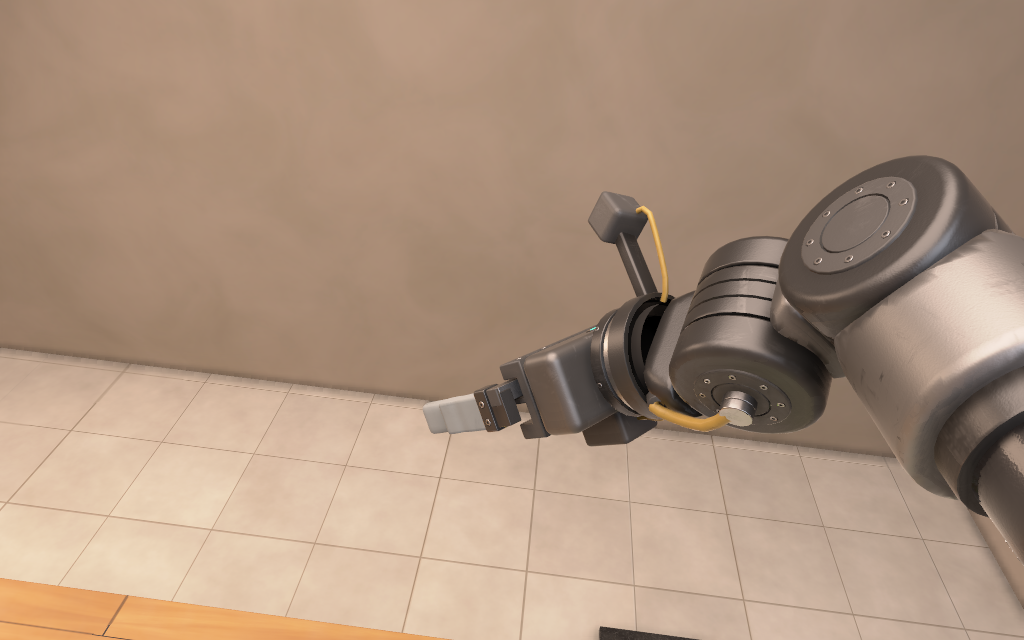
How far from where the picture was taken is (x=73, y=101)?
6.529 ft

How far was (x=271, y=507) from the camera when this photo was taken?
6.761 ft

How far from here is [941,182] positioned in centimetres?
24.2

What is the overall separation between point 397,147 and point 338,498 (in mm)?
1052

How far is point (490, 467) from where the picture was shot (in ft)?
7.403

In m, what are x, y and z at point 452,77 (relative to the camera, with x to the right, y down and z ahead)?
(-0.157, -0.641, 1.848)

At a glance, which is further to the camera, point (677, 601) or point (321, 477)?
point (321, 477)

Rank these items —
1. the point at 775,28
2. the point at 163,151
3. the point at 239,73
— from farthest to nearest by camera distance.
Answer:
the point at 163,151, the point at 239,73, the point at 775,28

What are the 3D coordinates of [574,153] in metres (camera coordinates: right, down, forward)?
(0.173, -0.460, 1.932)

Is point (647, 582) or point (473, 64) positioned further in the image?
point (647, 582)

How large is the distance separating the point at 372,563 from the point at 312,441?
0.526 metres

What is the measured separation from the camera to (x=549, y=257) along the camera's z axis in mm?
2123

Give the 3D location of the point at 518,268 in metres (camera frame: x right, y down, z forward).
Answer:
(0.020, -0.159, 2.155)

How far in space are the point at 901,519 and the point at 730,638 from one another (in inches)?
30.98

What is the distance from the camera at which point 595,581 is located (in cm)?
193.7

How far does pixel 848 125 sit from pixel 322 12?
1388mm

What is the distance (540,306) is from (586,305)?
0.146 m

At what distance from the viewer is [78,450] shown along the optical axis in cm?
218.4

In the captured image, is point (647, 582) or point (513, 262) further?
point (513, 262)

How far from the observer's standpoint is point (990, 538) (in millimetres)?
2138

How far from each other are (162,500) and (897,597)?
2.127m

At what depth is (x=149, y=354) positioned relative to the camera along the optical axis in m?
2.504

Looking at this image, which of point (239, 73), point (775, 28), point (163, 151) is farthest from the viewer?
point (163, 151)
